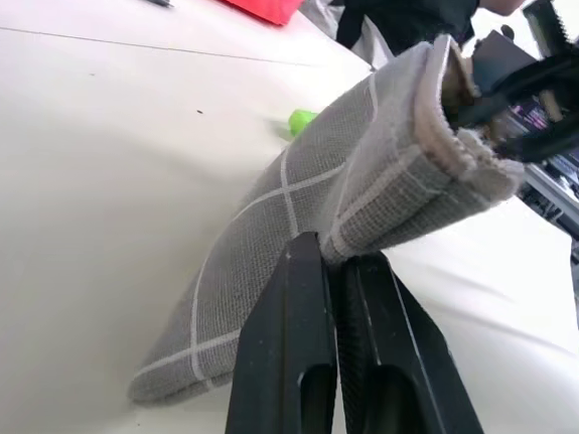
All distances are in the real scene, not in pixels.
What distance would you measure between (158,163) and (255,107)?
13.6 centimetres

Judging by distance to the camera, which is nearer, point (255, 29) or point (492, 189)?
point (492, 189)

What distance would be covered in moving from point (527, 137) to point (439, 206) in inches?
5.91

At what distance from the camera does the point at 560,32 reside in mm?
201

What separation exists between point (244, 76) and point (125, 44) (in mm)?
107

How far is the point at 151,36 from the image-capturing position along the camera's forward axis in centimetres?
32.4

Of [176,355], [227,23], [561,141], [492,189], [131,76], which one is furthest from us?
[227,23]

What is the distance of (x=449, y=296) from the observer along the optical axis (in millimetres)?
282

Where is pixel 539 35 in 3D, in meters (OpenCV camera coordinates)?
(0.133, -0.097, 0.207)

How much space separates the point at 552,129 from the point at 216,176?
0.571 feet

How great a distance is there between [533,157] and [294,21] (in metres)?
0.538

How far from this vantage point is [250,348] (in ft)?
0.201

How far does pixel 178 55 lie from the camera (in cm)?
32.6

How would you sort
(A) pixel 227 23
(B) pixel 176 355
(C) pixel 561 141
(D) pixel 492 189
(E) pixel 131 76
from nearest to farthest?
(D) pixel 492 189, (B) pixel 176 355, (C) pixel 561 141, (E) pixel 131 76, (A) pixel 227 23

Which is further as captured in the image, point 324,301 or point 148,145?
point 148,145

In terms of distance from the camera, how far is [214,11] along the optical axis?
454 mm

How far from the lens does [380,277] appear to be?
0.068 m

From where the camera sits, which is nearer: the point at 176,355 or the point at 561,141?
the point at 176,355

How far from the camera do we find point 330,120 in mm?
132

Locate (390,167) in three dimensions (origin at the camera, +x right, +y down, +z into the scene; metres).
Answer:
(0.016, -0.008, 0.061)

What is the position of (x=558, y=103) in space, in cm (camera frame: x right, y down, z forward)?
(13.9, -5.9, 20.0)

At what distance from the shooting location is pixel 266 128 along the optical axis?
0.312 meters

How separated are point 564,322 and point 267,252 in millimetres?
363
